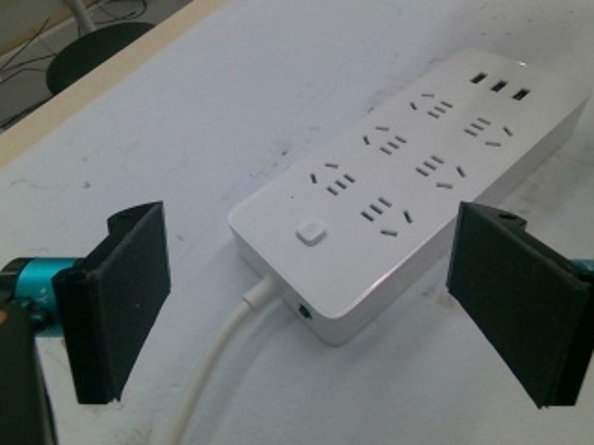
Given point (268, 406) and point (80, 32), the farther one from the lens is point (80, 32).
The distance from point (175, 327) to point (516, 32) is 35 centimeters.
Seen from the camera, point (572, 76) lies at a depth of 30 centimeters.
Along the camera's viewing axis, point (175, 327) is 21 centimeters out.
